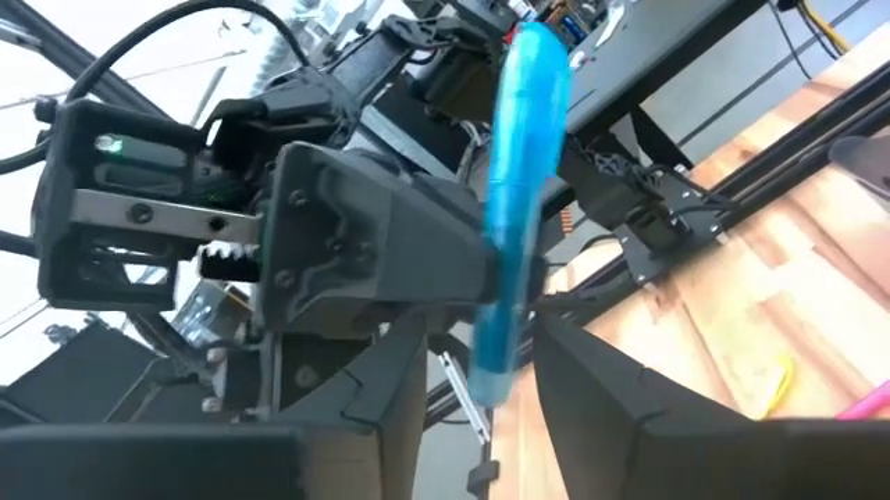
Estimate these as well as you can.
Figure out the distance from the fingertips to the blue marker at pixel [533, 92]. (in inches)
2.2 inches
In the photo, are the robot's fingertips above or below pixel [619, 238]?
below
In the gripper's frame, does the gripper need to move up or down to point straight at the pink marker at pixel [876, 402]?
down
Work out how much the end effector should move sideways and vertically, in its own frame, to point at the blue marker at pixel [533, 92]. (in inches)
right by 0.4 inches, up by 2.1 inches
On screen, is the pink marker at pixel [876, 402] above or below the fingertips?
below
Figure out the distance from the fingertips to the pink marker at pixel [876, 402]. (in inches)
15.4 inches
